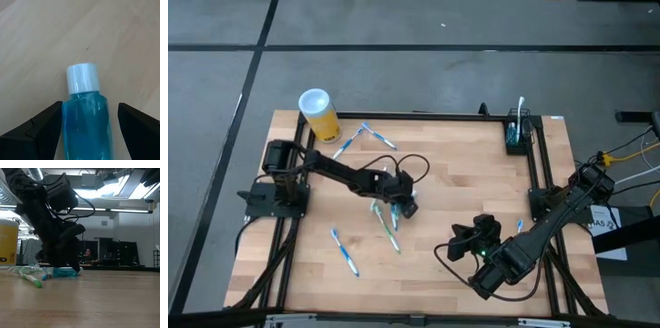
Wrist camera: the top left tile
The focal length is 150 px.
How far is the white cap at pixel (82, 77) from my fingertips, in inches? 1.0 inches
